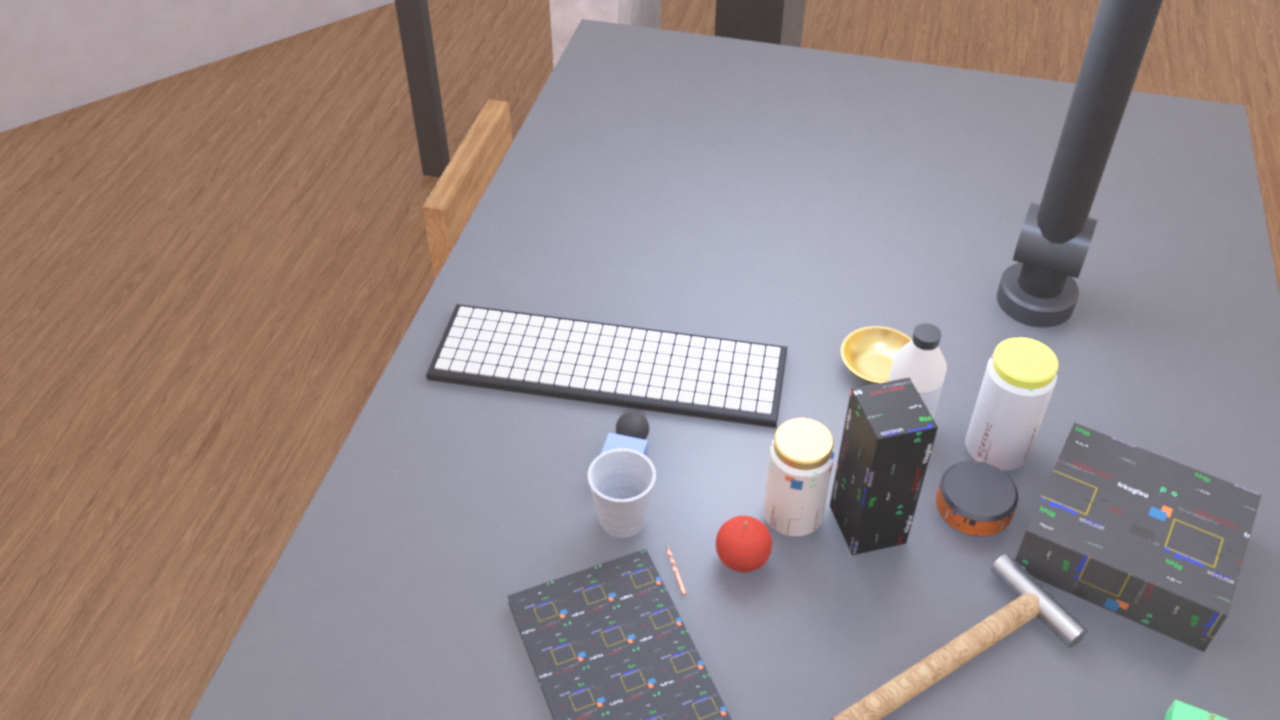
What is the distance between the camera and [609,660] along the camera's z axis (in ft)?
3.875

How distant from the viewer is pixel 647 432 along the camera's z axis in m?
1.378

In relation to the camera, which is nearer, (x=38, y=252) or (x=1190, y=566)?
(x=1190, y=566)

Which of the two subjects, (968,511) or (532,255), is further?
(532,255)

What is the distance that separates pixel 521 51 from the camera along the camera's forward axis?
3.490m

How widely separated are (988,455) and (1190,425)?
0.271 meters

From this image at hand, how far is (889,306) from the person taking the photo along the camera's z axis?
1562mm

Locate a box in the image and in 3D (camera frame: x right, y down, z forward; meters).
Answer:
(1140,536), at (0.515, 0.182, 1.219)

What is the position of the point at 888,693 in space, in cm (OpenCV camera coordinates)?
(24.0, 32.2, 114.3)

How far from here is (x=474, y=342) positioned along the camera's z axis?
1.494 metres

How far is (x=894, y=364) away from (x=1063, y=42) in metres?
2.579

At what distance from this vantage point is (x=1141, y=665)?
1192 mm

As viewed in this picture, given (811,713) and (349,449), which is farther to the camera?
(349,449)

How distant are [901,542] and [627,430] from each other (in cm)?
33.1

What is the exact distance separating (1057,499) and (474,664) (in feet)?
2.073

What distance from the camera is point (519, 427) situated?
1415mm

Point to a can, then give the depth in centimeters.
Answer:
(976, 498), 129.6 centimeters

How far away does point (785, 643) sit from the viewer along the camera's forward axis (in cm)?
121.0

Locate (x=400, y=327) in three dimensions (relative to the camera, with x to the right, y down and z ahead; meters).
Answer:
(-0.541, -0.073, 2.673)
